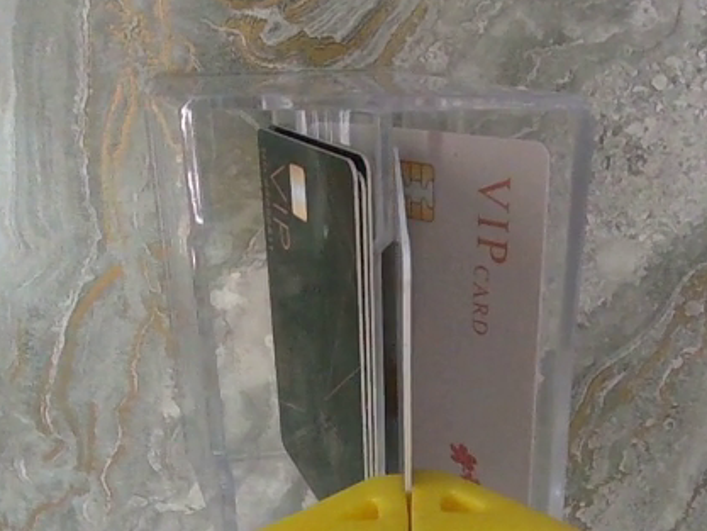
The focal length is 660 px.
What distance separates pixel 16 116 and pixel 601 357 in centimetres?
16.4

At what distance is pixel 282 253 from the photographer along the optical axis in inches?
5.96

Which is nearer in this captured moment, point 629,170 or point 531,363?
point 531,363

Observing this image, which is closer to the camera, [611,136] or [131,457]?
[611,136]

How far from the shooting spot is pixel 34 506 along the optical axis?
19.2 cm

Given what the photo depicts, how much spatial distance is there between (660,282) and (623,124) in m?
0.05

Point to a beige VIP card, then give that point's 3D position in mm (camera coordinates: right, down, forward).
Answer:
(482, 324), at (24, 11, 122)

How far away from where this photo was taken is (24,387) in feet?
0.59

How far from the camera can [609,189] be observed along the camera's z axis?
0.17 meters

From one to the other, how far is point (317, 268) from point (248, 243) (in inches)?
1.68

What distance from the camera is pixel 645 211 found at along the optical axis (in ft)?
0.56

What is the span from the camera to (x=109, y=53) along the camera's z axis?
0.505 ft

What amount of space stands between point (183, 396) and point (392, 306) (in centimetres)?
8.9

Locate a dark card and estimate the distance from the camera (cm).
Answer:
[329, 392], 13.9 cm

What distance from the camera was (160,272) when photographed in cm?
17.2

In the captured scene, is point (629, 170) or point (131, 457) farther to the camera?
point (131, 457)

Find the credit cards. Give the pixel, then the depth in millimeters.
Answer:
[321, 324], 138 millimeters

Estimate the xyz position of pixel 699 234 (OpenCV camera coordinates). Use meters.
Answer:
(0.094, -0.008, 0.175)

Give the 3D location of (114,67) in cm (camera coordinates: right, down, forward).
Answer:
(-5.5, -4.6, 15.5)

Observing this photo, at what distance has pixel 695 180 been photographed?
0.558 ft

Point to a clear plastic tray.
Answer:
(202,341)
